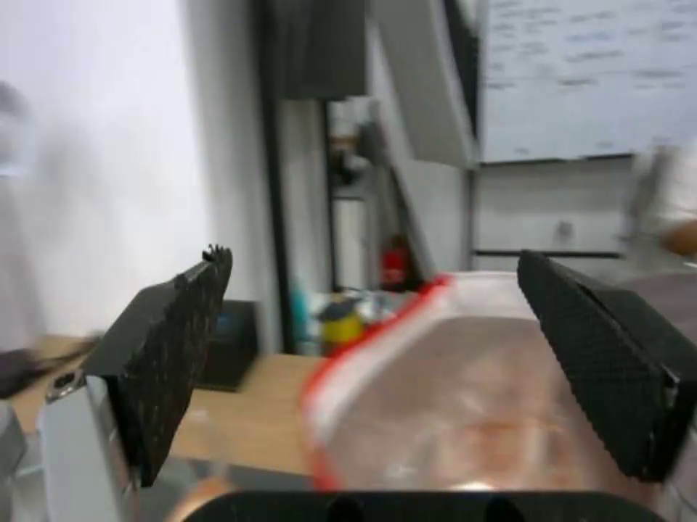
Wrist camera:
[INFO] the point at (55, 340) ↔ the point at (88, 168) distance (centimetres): 36.4
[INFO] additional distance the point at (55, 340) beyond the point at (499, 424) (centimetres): 57.5
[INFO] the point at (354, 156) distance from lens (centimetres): 234.8
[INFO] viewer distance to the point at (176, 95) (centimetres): 67.8
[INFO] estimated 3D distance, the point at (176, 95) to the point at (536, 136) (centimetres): 241.0
